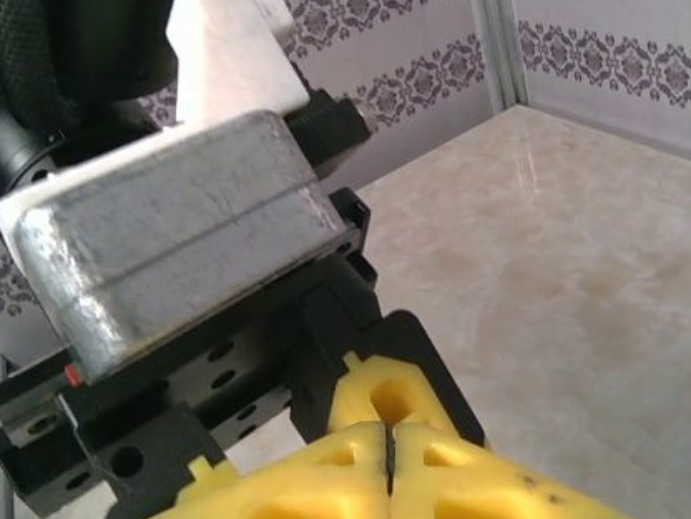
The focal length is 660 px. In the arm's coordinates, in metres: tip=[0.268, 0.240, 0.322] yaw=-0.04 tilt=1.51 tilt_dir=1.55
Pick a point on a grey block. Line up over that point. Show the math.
Grey block: pixel (175, 238)
Where the gripper would land: below the picture
Error right in the picture: about -0.024 m
Error up in the picture: about 0.016 m
Picture right, in the arm's axes = (cos(yaw), sin(yaw)) = (cos(-0.04), sin(-0.04)) = (0.999, -0.040)
Picture up, in the arm's axes = (-sin(yaw), cos(yaw)) = (0.040, 0.999)
Move = error right * picture right + error up * picture up = -0.024 * (0.999, -0.040) + 0.016 * (0.040, 0.999) = (-0.023, 0.017) m
New position = tip + move = (0.268, 0.240) + (-0.023, 0.017) = (0.245, 0.257) m
Distance to move = sqrt((-0.023)^2 + 0.017^2) = 0.029 m
Lined up before the move (within 0.02 m)? 0.029 >= 0.02, so no
